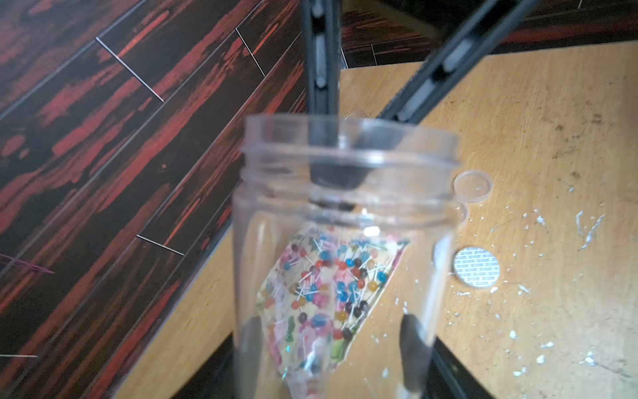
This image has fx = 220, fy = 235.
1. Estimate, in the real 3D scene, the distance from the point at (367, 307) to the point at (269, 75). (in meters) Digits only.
0.647
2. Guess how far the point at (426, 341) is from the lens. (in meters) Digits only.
0.071
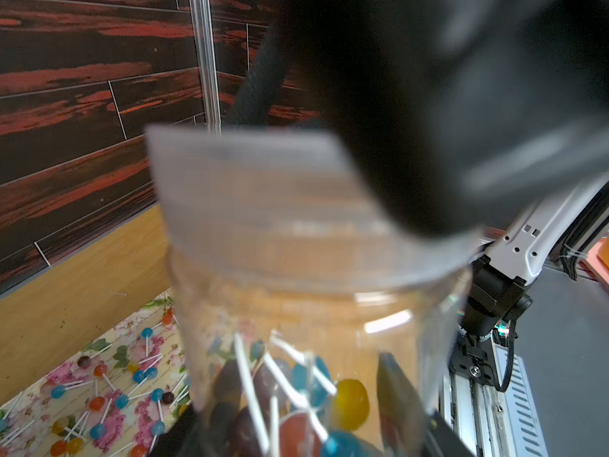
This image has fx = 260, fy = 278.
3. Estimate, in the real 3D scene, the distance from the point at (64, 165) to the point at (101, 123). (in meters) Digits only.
0.103
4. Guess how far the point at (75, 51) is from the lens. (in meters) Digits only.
0.441
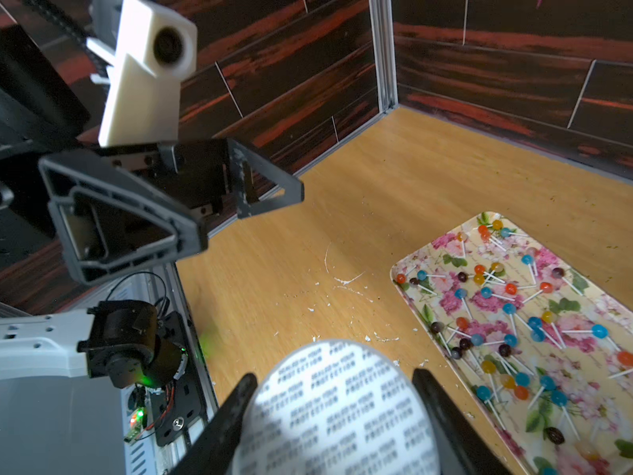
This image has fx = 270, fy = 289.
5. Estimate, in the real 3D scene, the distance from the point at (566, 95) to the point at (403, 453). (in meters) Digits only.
0.619
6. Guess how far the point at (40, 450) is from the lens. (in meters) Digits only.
0.432
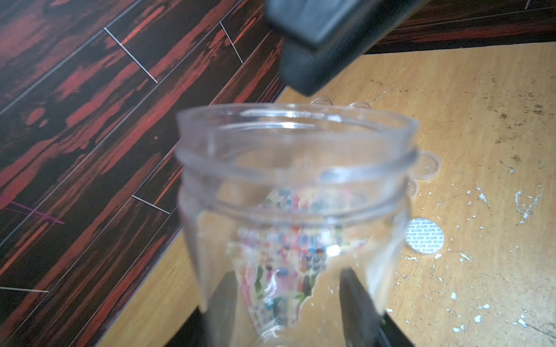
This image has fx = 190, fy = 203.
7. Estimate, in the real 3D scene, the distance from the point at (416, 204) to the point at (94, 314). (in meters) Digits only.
0.737
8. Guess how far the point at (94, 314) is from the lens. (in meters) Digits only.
0.458
